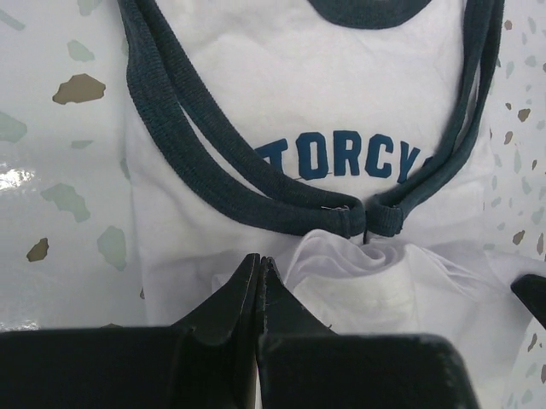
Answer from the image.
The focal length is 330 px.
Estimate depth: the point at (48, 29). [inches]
approx. 5.0 inches
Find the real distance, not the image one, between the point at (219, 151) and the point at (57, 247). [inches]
approx. 3.1 inches
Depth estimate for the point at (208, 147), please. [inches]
approx. 5.8 inches
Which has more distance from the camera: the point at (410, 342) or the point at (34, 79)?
the point at (34, 79)
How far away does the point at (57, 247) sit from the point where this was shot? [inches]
approx. 5.3 inches
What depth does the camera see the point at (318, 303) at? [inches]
approx. 6.0 inches
